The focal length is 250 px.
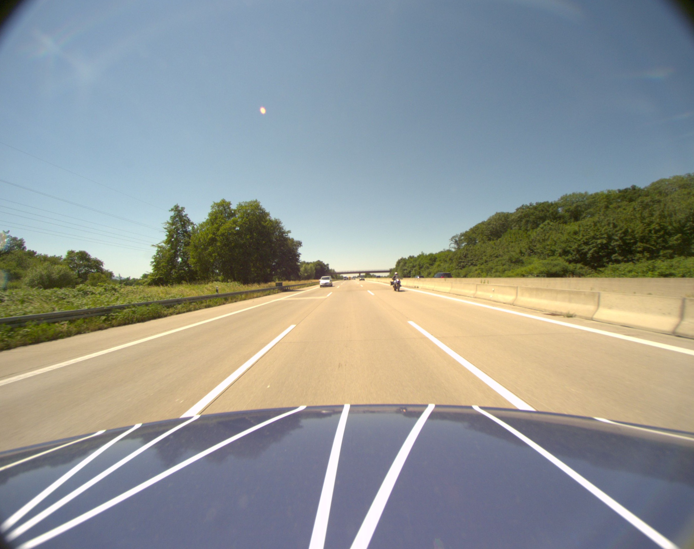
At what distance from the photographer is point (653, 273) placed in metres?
25.3

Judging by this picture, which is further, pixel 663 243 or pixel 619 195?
pixel 619 195

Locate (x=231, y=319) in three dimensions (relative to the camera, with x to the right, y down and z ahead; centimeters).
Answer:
(-506, 197, 1097)

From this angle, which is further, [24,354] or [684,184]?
[684,184]

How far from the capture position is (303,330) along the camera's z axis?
7.88 meters

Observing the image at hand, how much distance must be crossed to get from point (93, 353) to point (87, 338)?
2.90m

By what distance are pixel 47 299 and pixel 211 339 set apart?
8967mm

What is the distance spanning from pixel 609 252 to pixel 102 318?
187 ft

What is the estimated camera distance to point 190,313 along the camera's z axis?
1367cm

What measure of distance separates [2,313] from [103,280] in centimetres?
8492

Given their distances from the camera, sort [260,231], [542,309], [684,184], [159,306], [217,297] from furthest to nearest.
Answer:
[684,184] > [260,231] > [217,297] > [159,306] > [542,309]

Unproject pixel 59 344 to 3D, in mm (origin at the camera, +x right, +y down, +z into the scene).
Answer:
(-8399, 2050, 7287)

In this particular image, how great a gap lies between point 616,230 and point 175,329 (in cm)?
5633

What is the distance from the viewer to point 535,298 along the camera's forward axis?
964 cm

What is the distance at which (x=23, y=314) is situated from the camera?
7.99 m

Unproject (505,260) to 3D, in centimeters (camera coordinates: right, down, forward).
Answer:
(3560, -309, 5607)

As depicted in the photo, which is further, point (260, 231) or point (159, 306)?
point (260, 231)

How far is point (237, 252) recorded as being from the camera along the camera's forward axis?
34.1m

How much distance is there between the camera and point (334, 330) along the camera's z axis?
25.1 ft

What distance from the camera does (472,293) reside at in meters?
14.7

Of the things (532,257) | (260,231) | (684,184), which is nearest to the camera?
(260,231)

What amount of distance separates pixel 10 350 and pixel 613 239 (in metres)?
60.0

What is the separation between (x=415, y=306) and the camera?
41.2ft
